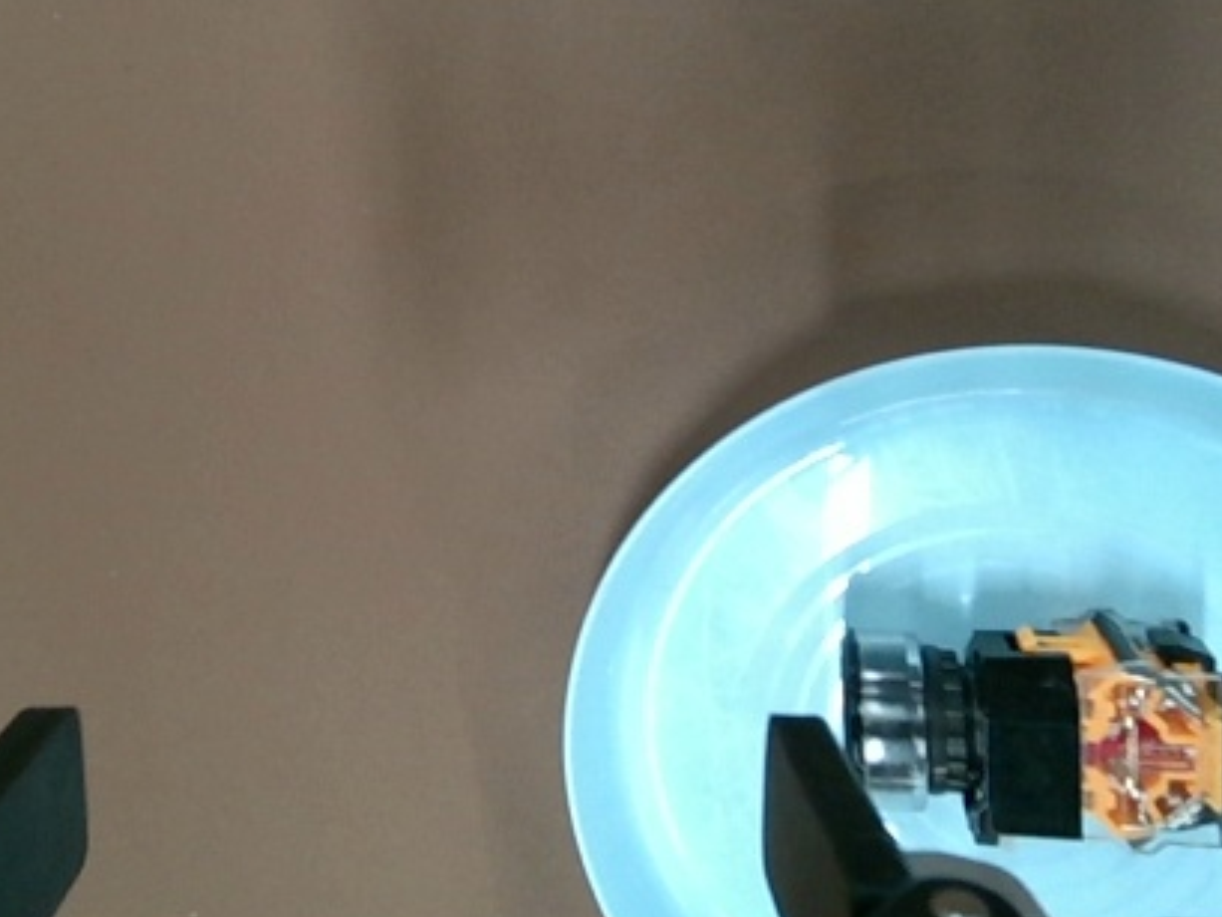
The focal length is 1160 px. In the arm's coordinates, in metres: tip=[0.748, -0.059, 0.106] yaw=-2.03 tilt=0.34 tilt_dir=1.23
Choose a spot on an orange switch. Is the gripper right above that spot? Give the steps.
Orange switch: at (1041, 733)
Spot straight below the gripper: (609, 553)
Gap right in the image ≈ 0.088 m
Gap up in the image ≈ -0.019 m
Image right, in the arm's axes = (cos(yaw), sin(yaw)) = (cos(-2.03), sin(-2.03)) = (-0.443, -0.896)
Image up, in the arm's axes = (-sin(yaw), cos(yaw)) = (0.896, -0.443)
Move = gap right × image right + gap up × image up = 0.088 × (-0.443, -0.896) + (-0.019) × (0.896, -0.443) = (-0.056, -0.070) m
New position = tip + move = (0.748, -0.059) + (-0.056, -0.070) = (0.692, -0.129) m
Length of the move = √((-0.056)² + (-0.070)²) = 0.090 m
Lined up (within 0.02 m)? 0.090 ≥ 0.02, so no
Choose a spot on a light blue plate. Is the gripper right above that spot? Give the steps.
Light blue plate: at (724, 595)
Spot straight below the gripper: (609, 553)
Gap right in the image ≈ 0.026 m
Gap up in the image ≈ -0.006 m
Image right, in the arm's axes = (cos(yaw), sin(yaw)) = (cos(-2.03), sin(-2.03)) = (-0.443, -0.896)
Image up, in the arm's axes = (-sin(yaw), cos(yaw)) = (0.896, -0.443)
Move = gap right × image right + gap up × image up = 0.026 × (-0.443, -0.896) + (-0.006) × (0.896, -0.443) = (-0.017, -0.021) m
New position = tip + move = (0.748, -0.059) + (-0.017, -0.021) = (0.731, -0.080) m
Length of the move = √((-0.017)² + (-0.021)²) = 0.027 m
Lined up (within 0.02 m)? 0.027 ≥ 0.02, so no
